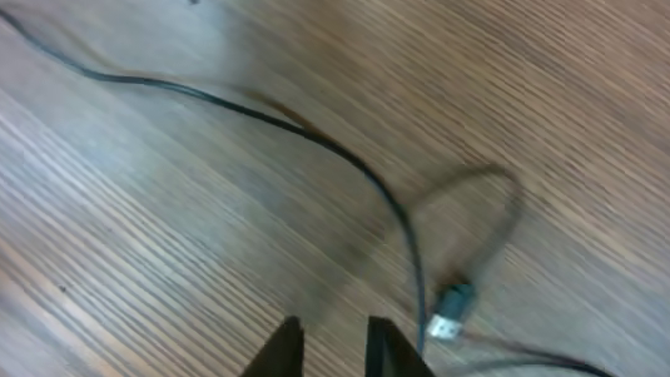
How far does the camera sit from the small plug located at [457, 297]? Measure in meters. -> Maybe 0.205 m.
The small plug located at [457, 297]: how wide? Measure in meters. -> About 0.016 m.
